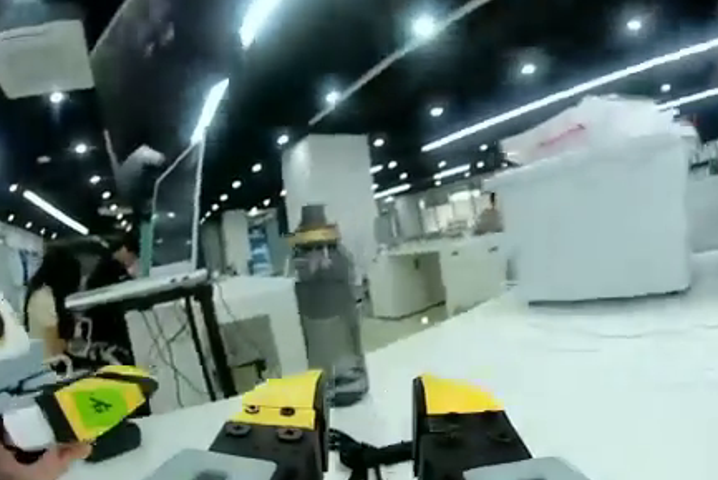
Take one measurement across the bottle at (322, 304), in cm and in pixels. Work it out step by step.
Real size ~ 7.1 cm
Edge pixels: (299, 308), (357, 300)
Size in the image = sqrt((357 - 299)**2 + (308 - 300)**2) = 59 px
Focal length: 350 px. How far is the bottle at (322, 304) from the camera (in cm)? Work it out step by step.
Distance = focal length * real size / size in the image = 350 * 7.1 / 59 = 42.1 cm
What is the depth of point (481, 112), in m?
5.28
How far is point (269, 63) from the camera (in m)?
3.47
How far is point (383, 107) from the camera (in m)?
5.02
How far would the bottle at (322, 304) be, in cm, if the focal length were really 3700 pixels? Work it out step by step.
Distance = focal length * real size / size in the image = 3700 * 7.1 / 59 = 445.3 cm
